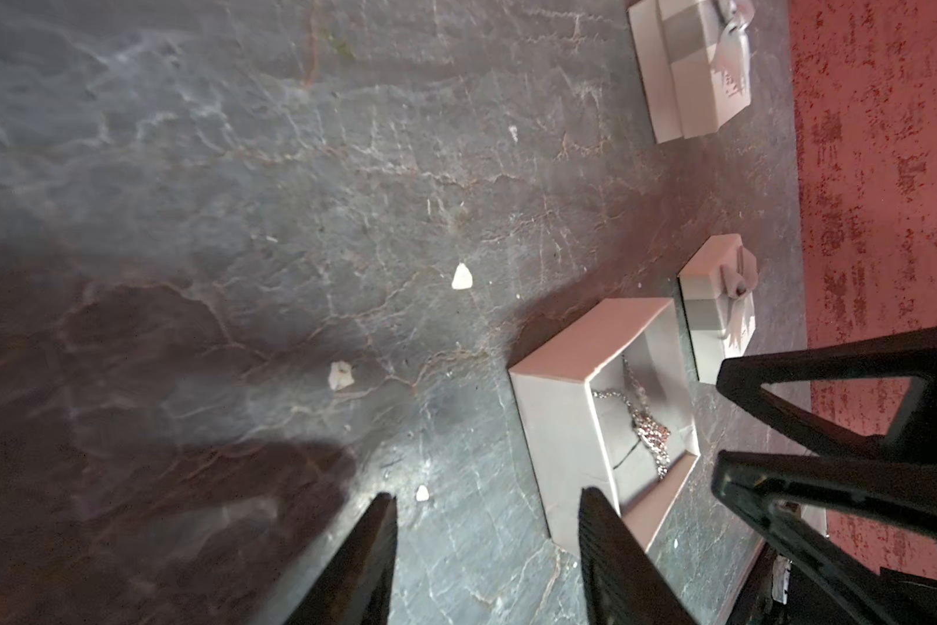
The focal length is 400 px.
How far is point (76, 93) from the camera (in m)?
0.072
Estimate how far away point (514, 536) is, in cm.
14.5
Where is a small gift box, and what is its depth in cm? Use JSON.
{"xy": [689, 22], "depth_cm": 20.3}
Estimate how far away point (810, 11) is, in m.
0.551
